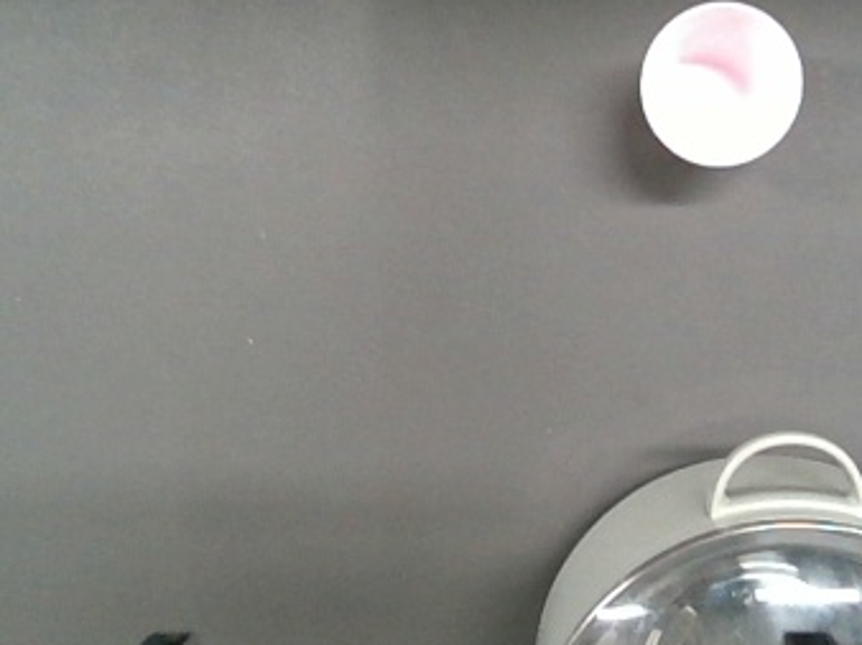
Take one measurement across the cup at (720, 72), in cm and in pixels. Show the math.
Real size ≈ 7.7 cm
Edges: (720, 1), (720, 166)
Size in pixels = 166 - 1 = 165 px
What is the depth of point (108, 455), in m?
0.580
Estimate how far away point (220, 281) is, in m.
0.569
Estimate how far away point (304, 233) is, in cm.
56.4
